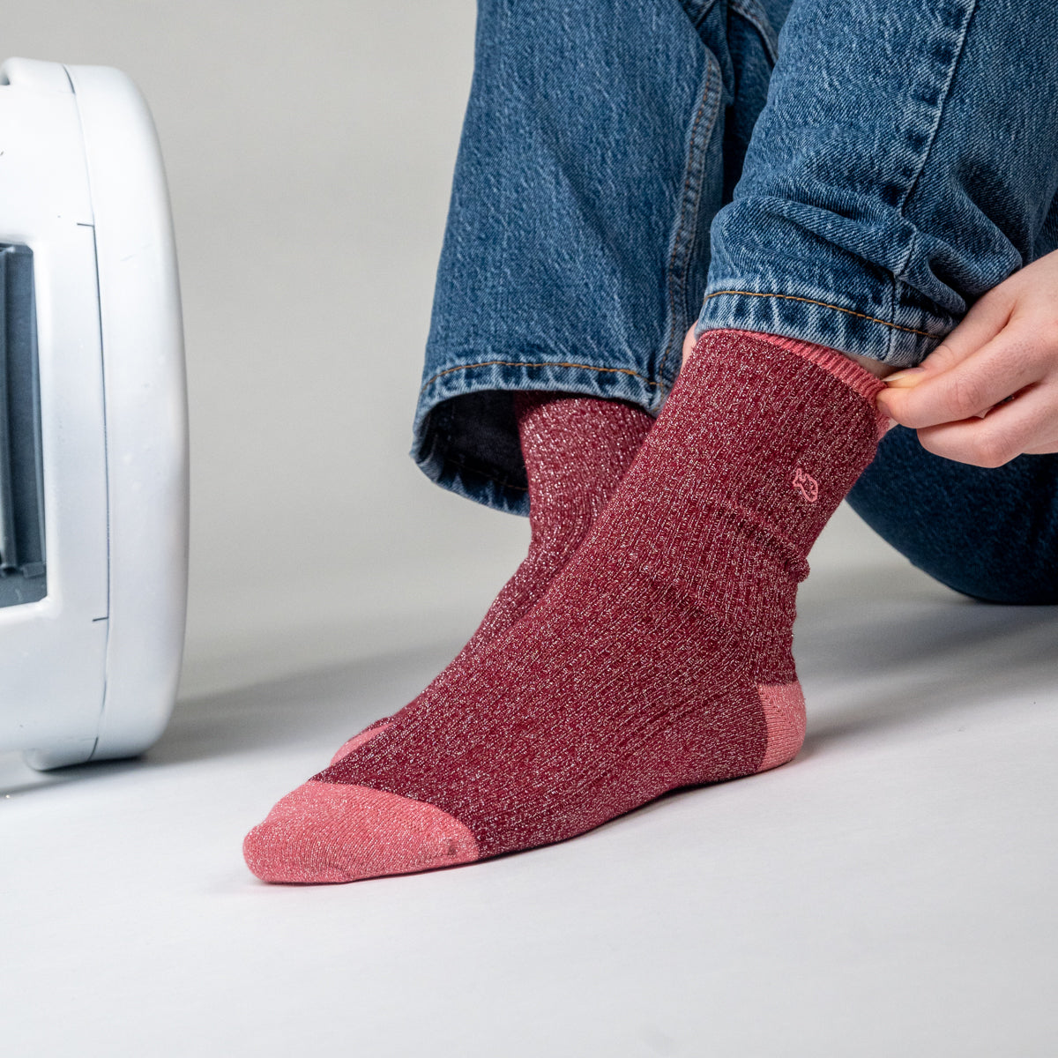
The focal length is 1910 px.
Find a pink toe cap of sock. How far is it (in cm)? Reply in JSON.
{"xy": [353, 836], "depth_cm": 74.9}
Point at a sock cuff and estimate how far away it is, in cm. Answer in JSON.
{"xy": [830, 366], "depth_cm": 81.0}
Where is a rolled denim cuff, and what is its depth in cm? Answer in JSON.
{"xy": [825, 319], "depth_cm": 79.6}
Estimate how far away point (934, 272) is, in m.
0.808
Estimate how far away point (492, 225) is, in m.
0.972
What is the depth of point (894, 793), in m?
0.789
